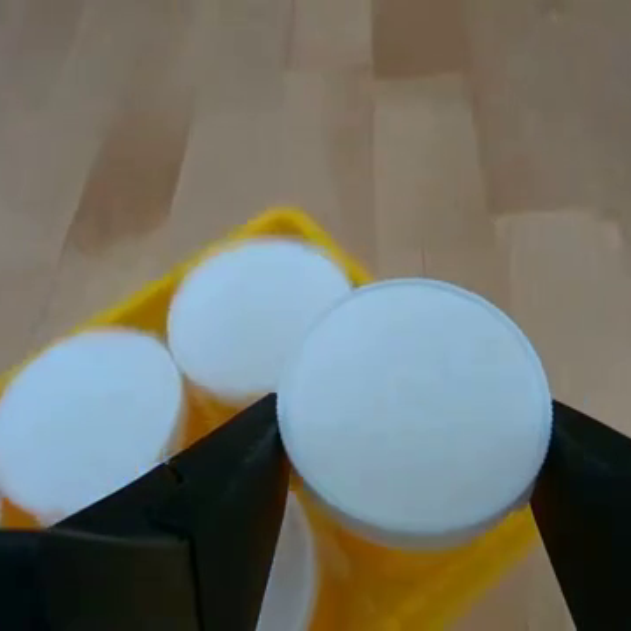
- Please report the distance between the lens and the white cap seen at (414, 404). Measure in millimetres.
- 91 millimetres
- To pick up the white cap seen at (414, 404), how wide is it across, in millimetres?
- 43 millimetres
